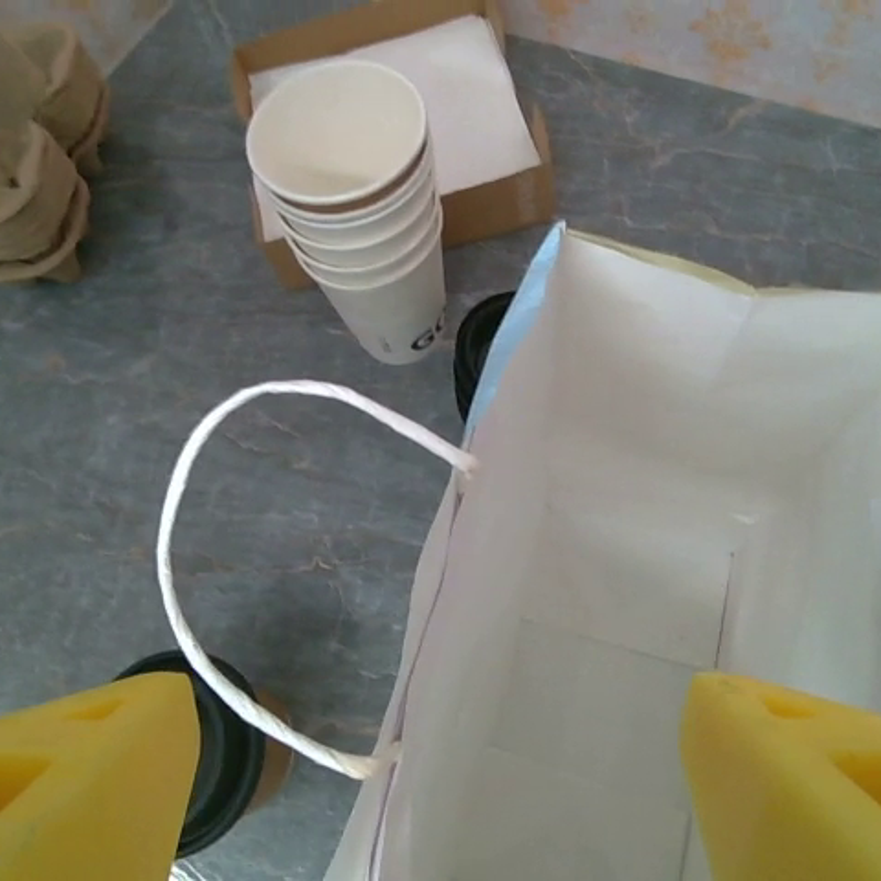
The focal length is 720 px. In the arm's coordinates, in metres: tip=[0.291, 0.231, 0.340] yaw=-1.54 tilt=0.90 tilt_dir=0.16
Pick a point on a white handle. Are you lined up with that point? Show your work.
White handle: at (356, 766)
Spot straight below the gripper: (534, 750)
Offset right in the picture ≈ -0.023 m
Offset up in the picture ≈ -0.007 m
Picture right, in the arm's axes = (cos(yaw), sin(yaw)) = (cos(-1.54), sin(-1.54)) = (0.031, -1.000)
Picture up, in the arm's axes = (-sin(yaw), cos(yaw)) = (1.000, 0.031)
Move = offset right × picture right + offset up × picture up = -0.023 × (0.031, -1.000) + (-0.007) × (1.000, 0.031) = (-0.008, 0.023) m
Goal = tip + move = (0.291, 0.231) + (-0.008, 0.023) = (0.283, 0.254) m
Distance to move = √((-0.008)² + 0.023²) = 0.024 m
Lined up (within 0.02 m)? 0.024 ≥ 0.02, so no
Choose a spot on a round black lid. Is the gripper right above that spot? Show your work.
Round black lid: at (230, 762)
Spot straight below the gripper: (534, 750)
Offset right in the picture ≈ -0.126 m
Offset up in the picture ≈ -0.006 m
Picture right, in the arm's axes = (cos(yaw), sin(yaw)) = (cos(-1.54), sin(-1.54)) = (0.031, -1.000)
Picture up, in the arm's axes = (-sin(yaw), cos(yaw)) = (1.000, 0.031)
Move = offset right × picture right + offset up × picture up = -0.126 × (0.031, -1.000) + (-0.006) × (1.000, 0.031) = (-0.010, 0.126) m
Goal = tip + move = (0.291, 0.231) + (-0.010, 0.126) = (0.281, 0.357) m
Distance to move = √((-0.010)² + 0.126²) = 0.126 m
Lined up (within 0.02 m)? 0.126 ≥ 0.02, so no
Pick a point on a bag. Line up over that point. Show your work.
Bag: at (740, 478)
Spot straight below the gripper: (534, 750)
Offset right in the picture ≈ 0.098 m
Offset up in the picture ≈ 0.105 m
Picture right, in the arm's axes = (cos(yaw), sin(yaw)) = (cos(-1.54), sin(-1.54)) = (0.031, -1.000)
Picture up, in the arm's axes = (-sin(yaw), cos(yaw)) = (1.000, 0.031)
Move = offset right × picture right + offset up × picture up = 0.098 × (0.031, -1.000) + 0.105 × (1.000, 0.031) = (0.108, -0.095) m
Goal = tip + move = (0.291, 0.231) + (0.108, -0.095) = (0.399, 0.136) m
Distance to move = √(0.108² + (-0.095)²) = 0.144 m
Lined up before the move (within 0.02 m)? 0.144 ≥ 0.02, so no
